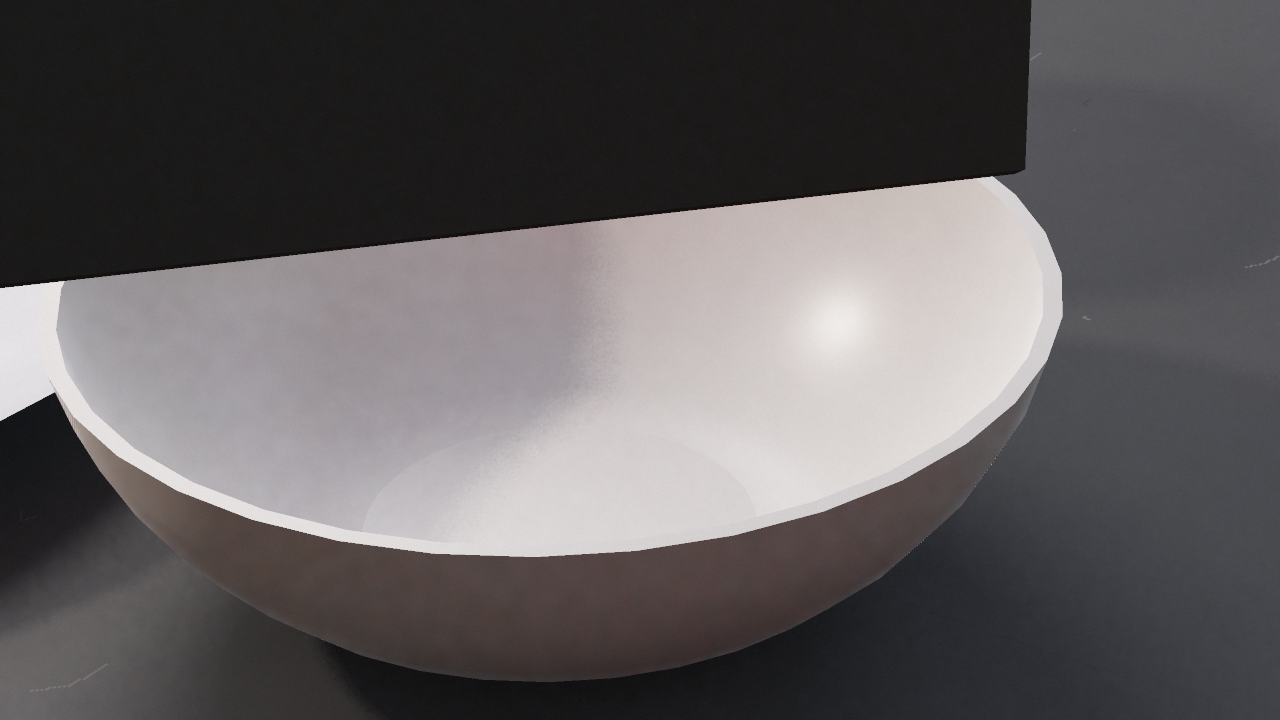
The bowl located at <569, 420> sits 61.3 centimeters from the camera.
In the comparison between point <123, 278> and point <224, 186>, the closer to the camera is point <224, 186>.
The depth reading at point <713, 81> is 41.6 centimeters.
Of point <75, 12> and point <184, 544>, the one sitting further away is point <184, 544>.
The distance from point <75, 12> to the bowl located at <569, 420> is 22.8 centimeters.
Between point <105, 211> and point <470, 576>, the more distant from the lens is point <470, 576>.
